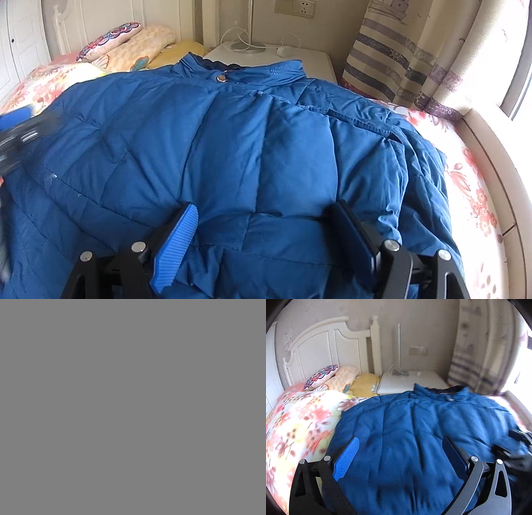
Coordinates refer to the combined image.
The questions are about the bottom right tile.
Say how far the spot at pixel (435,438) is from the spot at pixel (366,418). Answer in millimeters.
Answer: 124 mm
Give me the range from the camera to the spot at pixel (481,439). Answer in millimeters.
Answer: 128 mm
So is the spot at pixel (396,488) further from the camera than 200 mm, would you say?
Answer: no
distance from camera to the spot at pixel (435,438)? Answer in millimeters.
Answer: 142 mm
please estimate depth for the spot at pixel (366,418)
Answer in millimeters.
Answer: 182 mm
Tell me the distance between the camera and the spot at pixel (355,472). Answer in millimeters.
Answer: 102 mm
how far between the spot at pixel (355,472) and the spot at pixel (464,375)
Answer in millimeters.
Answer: 829 mm
